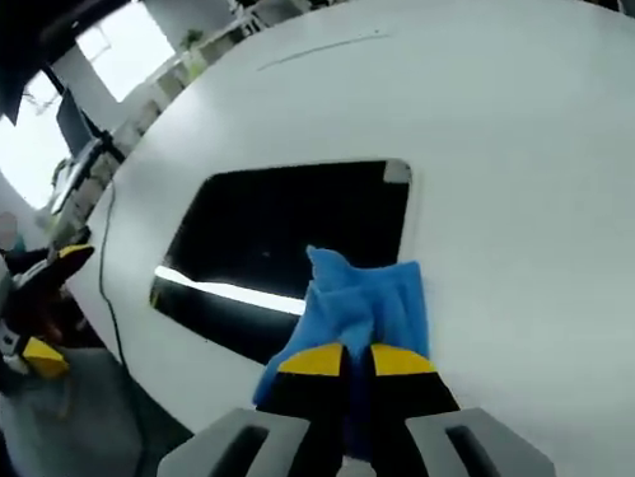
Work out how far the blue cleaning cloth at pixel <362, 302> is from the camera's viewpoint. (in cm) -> 11.3 cm
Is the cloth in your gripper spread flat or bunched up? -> Bunched up
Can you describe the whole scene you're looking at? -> My gripper is holding a blue cloth over a dark, glossy rectangular panel on a white table. A cable hangs near the table's edge on the left, with part of what looks like another gripper beside it. Bright windows and a cluttered room are visible in the background.
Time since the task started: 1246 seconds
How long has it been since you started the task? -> It has been 1246 seconds since I started the task.
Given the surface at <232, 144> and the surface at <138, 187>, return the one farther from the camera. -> The surface at <138, 187>
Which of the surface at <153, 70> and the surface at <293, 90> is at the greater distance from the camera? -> The surface at <153, 70>
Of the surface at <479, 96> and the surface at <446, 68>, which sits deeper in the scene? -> The surface at <446, 68>
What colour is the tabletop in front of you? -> The tabletop is white.
